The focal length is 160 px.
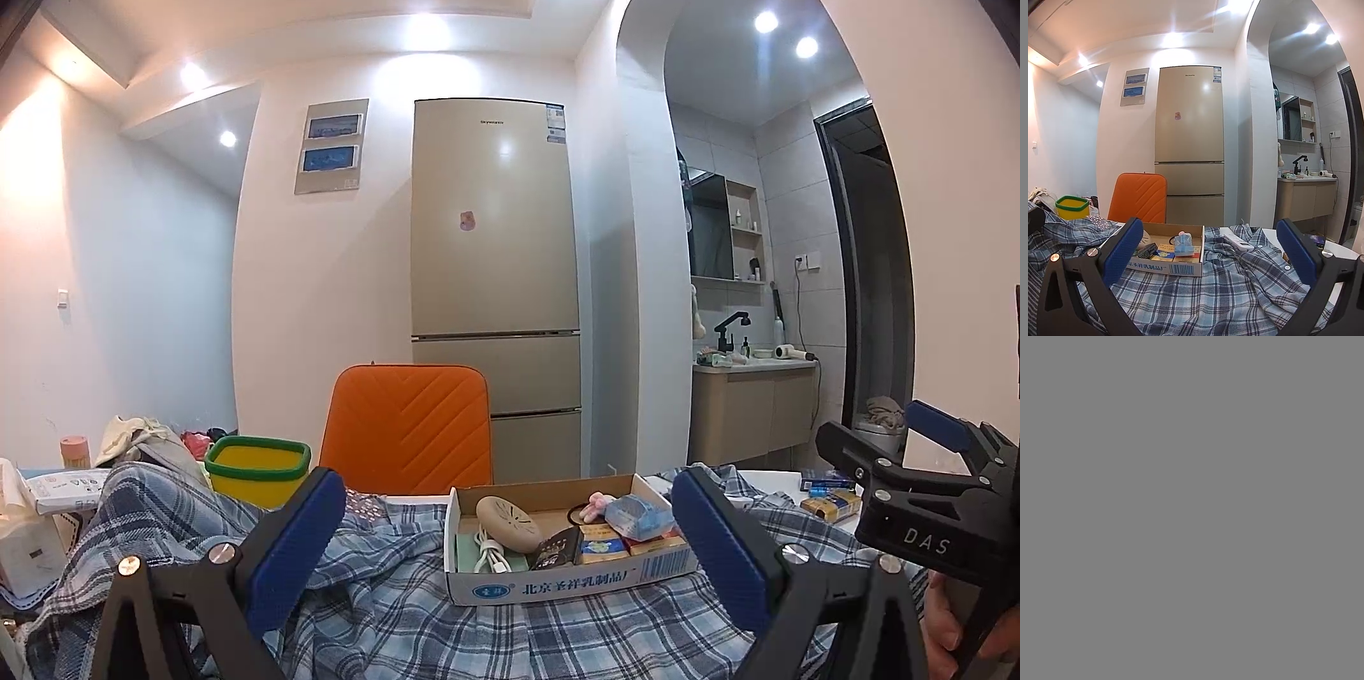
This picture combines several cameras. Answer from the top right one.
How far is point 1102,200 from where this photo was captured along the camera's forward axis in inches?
67.29

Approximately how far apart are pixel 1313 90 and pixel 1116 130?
8.884ft

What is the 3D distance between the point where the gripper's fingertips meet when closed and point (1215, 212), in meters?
1.100

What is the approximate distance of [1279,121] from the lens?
1.622 m

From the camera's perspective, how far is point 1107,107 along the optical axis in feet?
5.473

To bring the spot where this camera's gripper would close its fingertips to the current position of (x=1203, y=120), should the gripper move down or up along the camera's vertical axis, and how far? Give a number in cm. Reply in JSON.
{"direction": "up", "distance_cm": 39.9}

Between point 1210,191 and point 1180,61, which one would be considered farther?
point 1180,61

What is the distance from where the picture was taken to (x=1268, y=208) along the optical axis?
1.252m

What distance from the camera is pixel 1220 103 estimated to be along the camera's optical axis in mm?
1158

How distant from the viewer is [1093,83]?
7.217 ft

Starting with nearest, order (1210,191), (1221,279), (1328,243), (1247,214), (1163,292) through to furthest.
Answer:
(1163,292) → (1221,279) → (1328,243) → (1210,191) → (1247,214)

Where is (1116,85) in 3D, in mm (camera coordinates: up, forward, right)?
(1055, 1660, -1043)

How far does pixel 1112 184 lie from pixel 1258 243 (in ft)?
5.787

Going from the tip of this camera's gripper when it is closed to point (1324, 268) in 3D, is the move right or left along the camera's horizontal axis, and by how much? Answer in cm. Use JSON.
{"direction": "right", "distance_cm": 4.7}

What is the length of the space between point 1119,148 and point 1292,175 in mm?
1817

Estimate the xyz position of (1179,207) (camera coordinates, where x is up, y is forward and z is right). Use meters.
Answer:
(-0.294, 1.173, -0.130)

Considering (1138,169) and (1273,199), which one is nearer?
(1273,199)

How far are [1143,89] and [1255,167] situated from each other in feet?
4.973

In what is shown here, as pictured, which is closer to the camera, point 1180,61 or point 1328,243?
point 1328,243

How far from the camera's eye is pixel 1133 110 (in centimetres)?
166.7

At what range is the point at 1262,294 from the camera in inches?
7.29

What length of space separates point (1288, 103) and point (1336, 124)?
2.252 feet

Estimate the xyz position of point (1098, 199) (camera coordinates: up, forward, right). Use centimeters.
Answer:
(-38.8, 170.7, -124.1)

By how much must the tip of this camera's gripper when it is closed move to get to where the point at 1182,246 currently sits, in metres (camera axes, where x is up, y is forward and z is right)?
(-0.125, 0.178, -0.042)

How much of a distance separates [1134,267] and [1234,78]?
198.6cm

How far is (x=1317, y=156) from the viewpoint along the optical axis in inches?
64.86

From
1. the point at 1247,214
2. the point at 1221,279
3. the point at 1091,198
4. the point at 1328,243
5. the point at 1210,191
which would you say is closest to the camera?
the point at 1221,279
